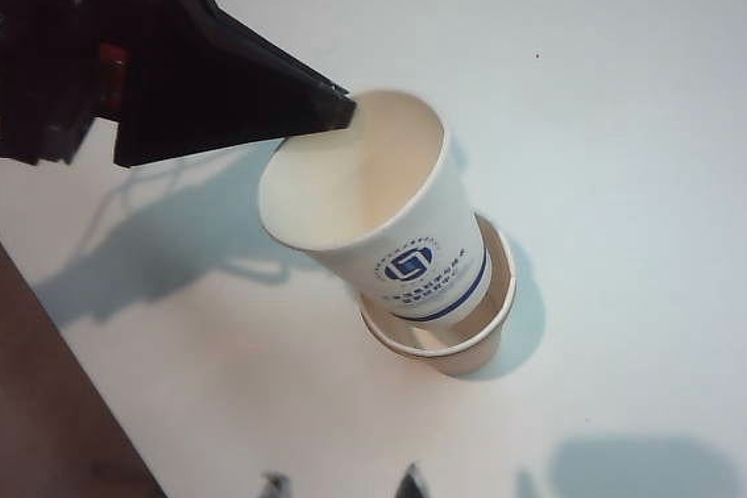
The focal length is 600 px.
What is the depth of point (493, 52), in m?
0.445
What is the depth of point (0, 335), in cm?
131.9
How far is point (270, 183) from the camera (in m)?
0.227
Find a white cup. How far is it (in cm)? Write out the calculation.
Pixel: (366, 195)
Edge pixels: (298, 137), (490, 262)
Size in pixels = √((490 − 298)² + (262 − 137)²) = 229 px
True size ≈ 9.7 cm
Distance from the camera = focal length × true size / size in pixels = 600 × 9.7 / 229 = 25.4 cm
